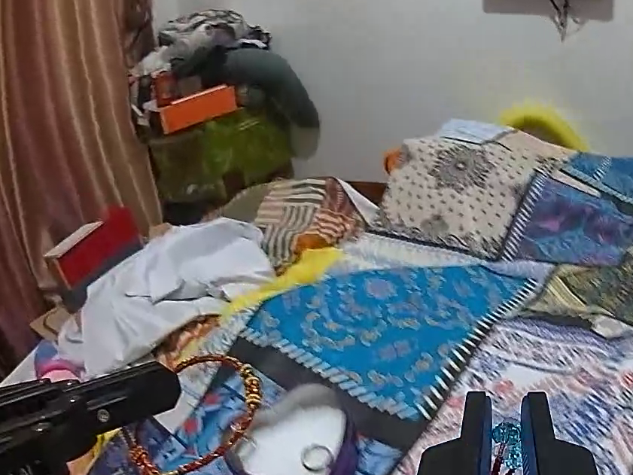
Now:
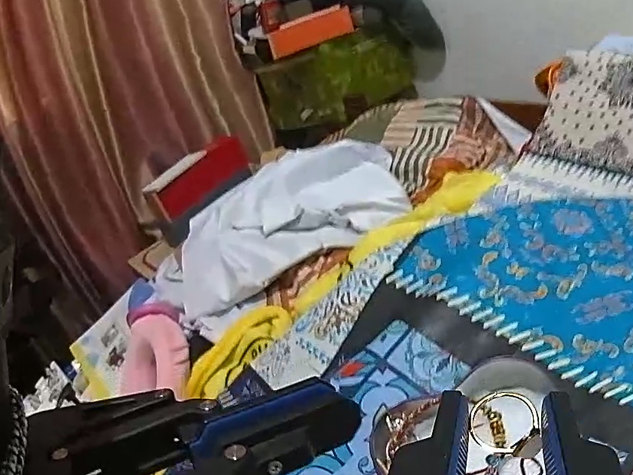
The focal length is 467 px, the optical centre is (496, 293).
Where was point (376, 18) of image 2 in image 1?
[259, 97]
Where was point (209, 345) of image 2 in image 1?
hidden
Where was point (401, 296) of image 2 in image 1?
[250, 347]
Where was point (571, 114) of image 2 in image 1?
[404, 196]
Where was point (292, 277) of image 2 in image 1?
[175, 341]
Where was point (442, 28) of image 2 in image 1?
[317, 108]
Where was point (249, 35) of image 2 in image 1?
[144, 107]
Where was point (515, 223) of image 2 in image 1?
[335, 291]
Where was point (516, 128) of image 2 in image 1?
[371, 206]
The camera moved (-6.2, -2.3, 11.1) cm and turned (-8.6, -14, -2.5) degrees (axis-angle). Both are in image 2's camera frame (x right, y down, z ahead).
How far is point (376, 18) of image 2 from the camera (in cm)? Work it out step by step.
Match in image 1: (259, 97)
Lens distortion: too large to triangulate
Estimated depth ≈ 134.4 cm
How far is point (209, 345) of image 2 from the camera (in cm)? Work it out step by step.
Match in image 1: hidden, so can't triangulate
Estimated depth ≈ 55.2 cm
